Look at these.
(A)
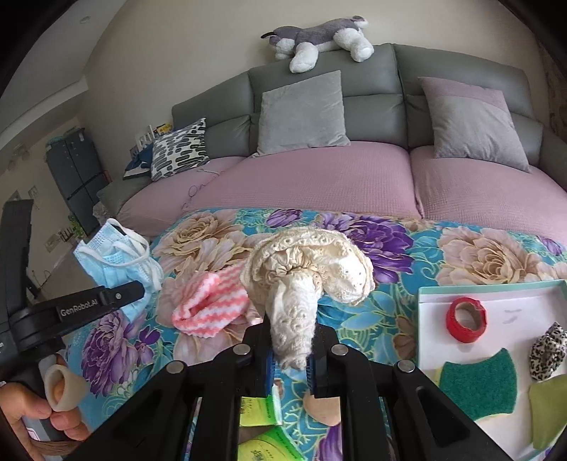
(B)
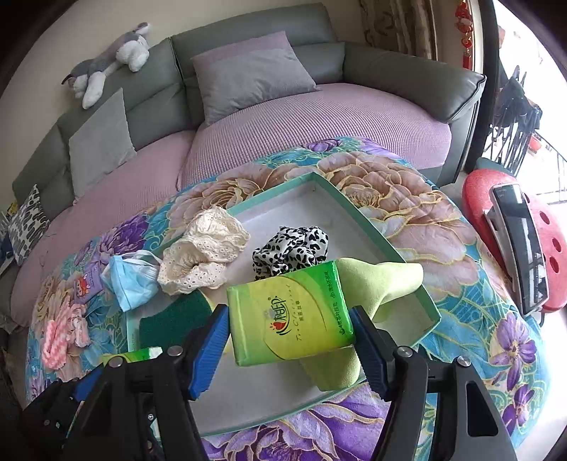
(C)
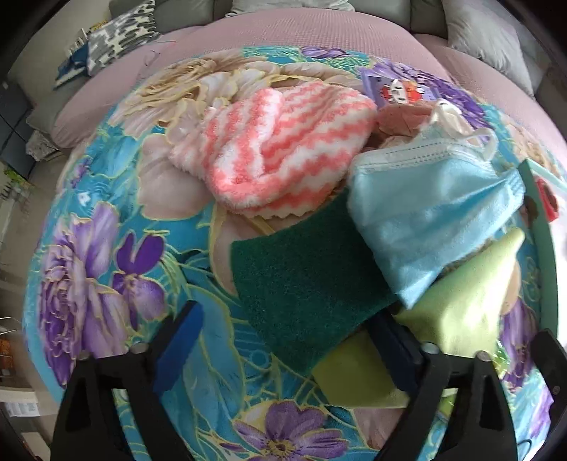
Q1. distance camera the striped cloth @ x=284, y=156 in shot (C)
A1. The depth is 12.4 cm.

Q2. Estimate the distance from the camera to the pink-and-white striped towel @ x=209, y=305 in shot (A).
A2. Close to 28.0 cm.

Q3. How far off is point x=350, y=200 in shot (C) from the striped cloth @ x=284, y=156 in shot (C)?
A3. They're about 5.8 cm apart.

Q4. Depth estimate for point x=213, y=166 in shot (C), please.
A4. Approximately 11.1 cm.

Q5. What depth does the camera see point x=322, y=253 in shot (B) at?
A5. That's 21.3 cm.

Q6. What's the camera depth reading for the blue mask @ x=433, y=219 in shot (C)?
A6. It's about 6.8 cm away.

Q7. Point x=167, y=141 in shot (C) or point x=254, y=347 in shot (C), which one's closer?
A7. Point x=254, y=347 in shot (C) is closer to the camera.

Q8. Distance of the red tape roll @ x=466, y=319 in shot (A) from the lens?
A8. Maybe 18.8 cm.

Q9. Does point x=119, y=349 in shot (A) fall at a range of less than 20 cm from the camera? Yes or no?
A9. no

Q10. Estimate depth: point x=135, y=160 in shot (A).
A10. I'd estimate 119.6 cm.

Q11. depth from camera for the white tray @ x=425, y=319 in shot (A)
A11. It's roughly 21.2 cm from the lens.

